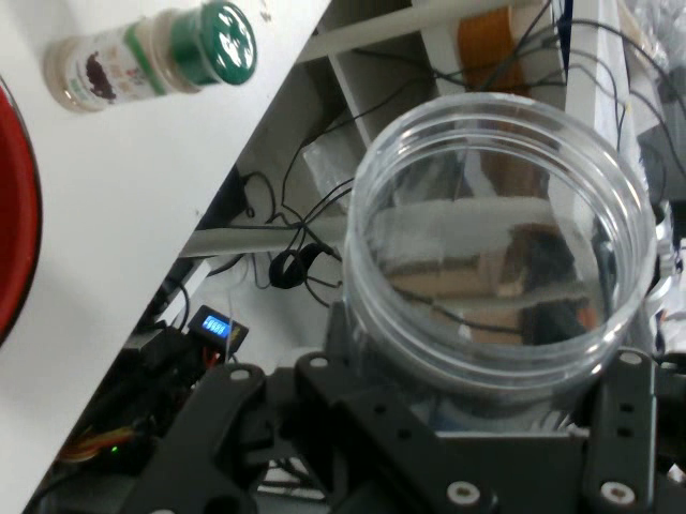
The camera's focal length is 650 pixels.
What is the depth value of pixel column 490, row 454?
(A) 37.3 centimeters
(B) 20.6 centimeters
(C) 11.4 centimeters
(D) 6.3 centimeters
(C) 11.4 centimeters
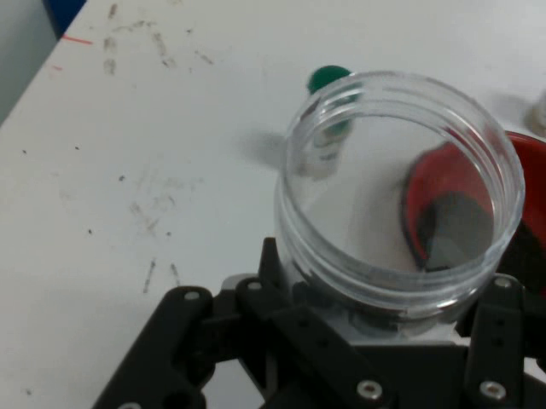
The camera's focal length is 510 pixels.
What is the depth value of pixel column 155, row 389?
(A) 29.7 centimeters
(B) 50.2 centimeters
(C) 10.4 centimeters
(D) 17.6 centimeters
(C) 10.4 centimeters
